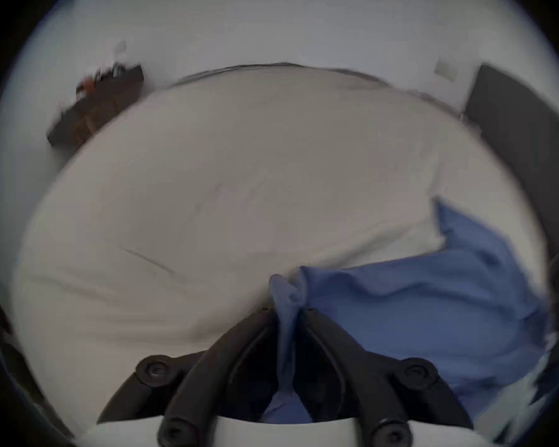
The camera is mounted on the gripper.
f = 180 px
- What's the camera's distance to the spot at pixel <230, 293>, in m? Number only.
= 0.136
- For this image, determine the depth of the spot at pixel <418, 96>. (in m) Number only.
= 0.634
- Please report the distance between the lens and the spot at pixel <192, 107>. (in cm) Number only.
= 37.9
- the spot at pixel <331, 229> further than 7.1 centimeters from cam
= Yes
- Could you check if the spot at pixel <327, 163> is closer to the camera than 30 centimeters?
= Yes
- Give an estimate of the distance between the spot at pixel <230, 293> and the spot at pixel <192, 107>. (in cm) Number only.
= 48.2
